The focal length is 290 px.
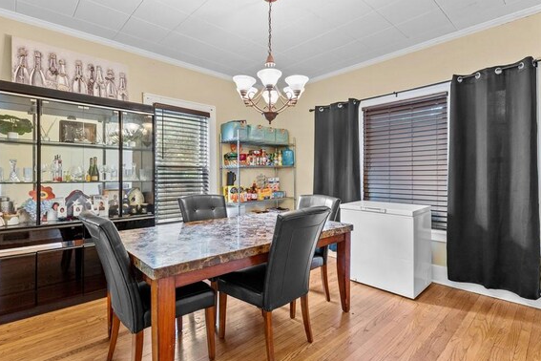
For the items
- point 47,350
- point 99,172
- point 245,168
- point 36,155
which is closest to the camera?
point 47,350

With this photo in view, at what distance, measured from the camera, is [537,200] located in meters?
2.56

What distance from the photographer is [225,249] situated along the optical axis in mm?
1688

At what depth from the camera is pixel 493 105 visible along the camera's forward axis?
9.14ft

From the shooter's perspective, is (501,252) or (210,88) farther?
(210,88)

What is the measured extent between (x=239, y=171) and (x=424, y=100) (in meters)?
2.41

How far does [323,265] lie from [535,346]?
153 cm

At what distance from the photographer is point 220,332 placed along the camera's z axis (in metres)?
2.13

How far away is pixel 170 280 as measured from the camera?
143cm

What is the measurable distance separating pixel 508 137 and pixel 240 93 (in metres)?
2.43

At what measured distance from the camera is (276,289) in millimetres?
1797

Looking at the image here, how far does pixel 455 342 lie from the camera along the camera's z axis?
2.14 metres

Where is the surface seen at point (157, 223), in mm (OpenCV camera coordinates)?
(-1378, 529, 3543)

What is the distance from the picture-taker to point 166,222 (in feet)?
12.0

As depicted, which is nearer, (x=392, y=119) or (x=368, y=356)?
(x=368, y=356)

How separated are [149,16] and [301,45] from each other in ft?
5.12

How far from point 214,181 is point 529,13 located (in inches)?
145

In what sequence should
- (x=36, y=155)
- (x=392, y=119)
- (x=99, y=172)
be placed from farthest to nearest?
(x=392, y=119) → (x=99, y=172) → (x=36, y=155)

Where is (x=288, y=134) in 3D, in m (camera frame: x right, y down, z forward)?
(0.28, -0.73, 4.66)

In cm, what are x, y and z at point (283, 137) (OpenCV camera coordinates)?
(20, -67, 456)

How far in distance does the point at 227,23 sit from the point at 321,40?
1023 millimetres

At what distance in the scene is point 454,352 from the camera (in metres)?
2.02

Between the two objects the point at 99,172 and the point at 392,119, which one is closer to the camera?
the point at 99,172
